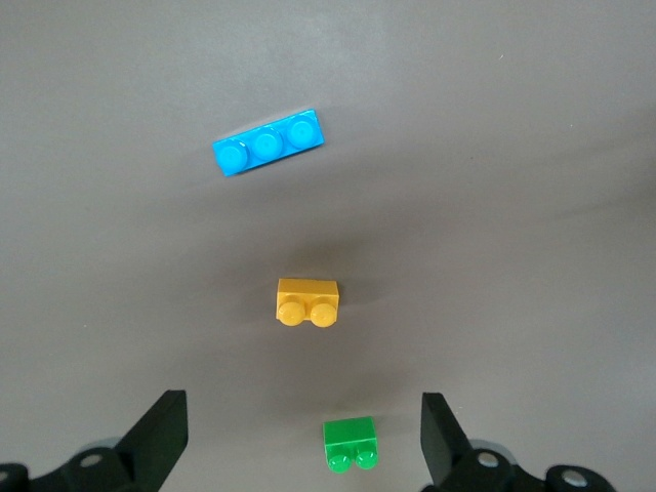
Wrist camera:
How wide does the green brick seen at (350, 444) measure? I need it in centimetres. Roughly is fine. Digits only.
6
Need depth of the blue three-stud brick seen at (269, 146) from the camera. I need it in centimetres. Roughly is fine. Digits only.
33
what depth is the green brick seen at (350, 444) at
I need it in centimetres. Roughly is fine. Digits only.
46
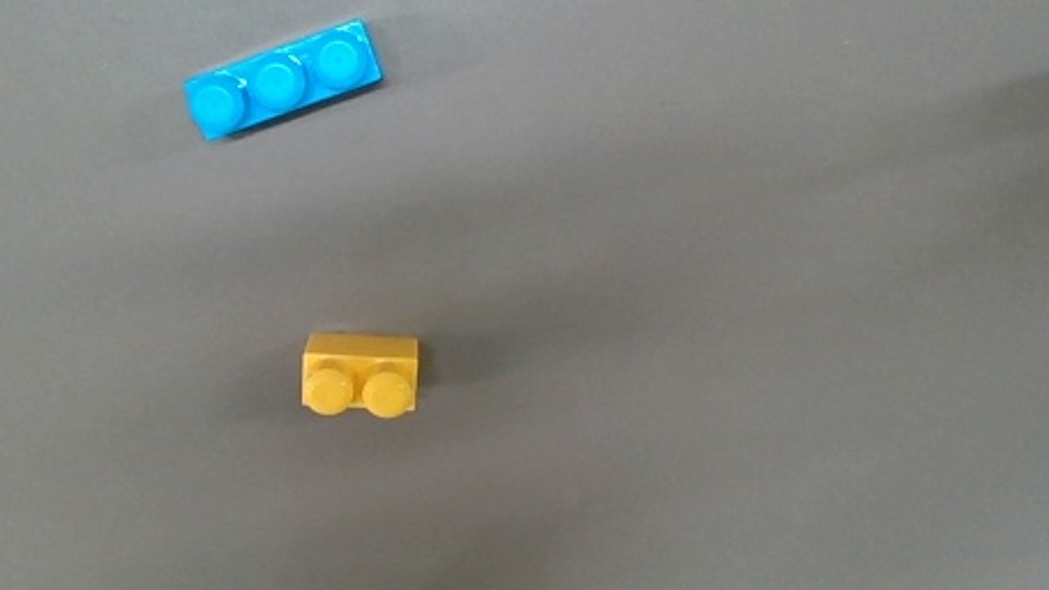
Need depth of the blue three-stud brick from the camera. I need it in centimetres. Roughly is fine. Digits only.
43
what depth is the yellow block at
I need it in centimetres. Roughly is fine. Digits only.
49
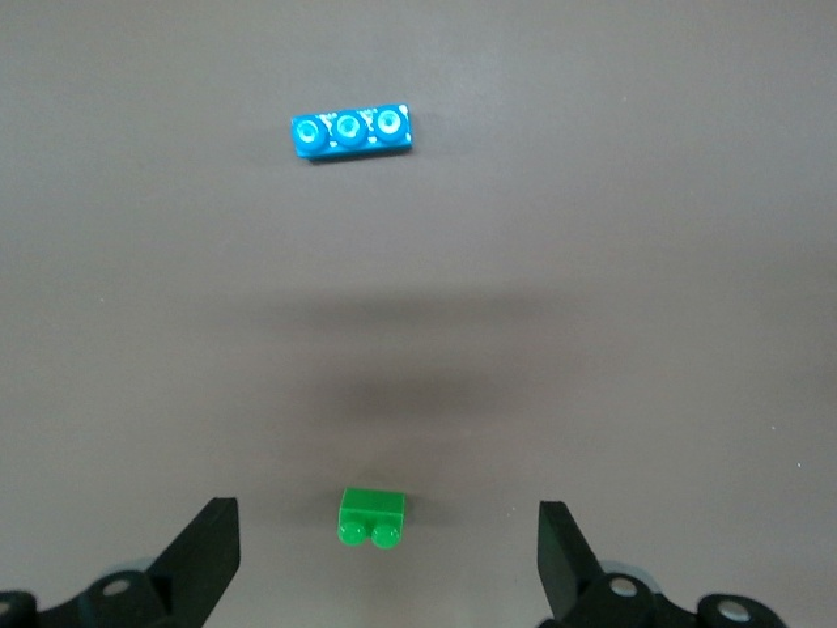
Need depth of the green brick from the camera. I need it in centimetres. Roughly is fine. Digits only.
49
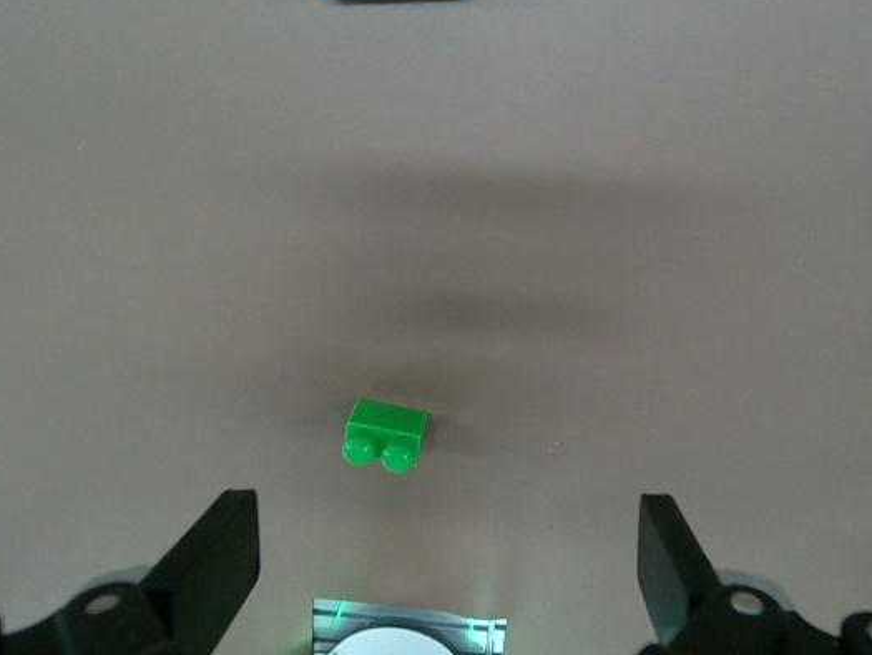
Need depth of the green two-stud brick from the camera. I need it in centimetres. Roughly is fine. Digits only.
53
